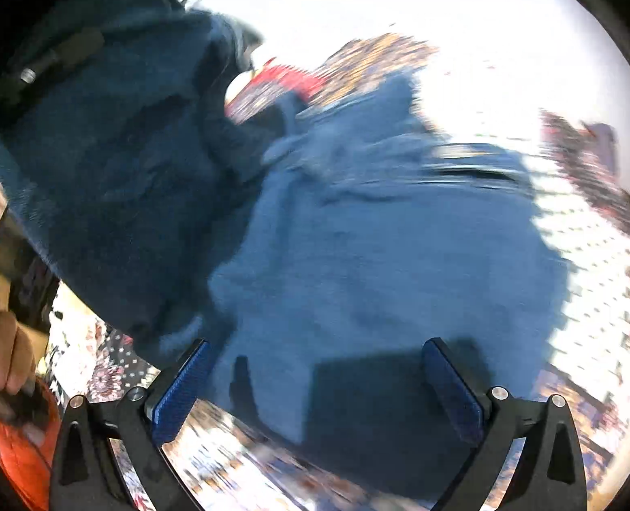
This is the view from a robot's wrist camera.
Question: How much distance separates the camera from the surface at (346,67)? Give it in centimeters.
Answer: 35.6 centimeters

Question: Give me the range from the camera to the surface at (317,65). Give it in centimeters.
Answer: 37.9 centimeters

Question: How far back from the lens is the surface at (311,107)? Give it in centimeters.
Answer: 35.8 centimeters

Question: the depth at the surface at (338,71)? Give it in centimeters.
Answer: 36.1 centimeters

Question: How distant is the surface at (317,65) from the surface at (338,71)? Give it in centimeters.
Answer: 5.3 centimeters

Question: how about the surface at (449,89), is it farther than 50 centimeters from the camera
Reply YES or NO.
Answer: NO

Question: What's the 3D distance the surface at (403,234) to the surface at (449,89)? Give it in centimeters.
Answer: 33.4 centimeters

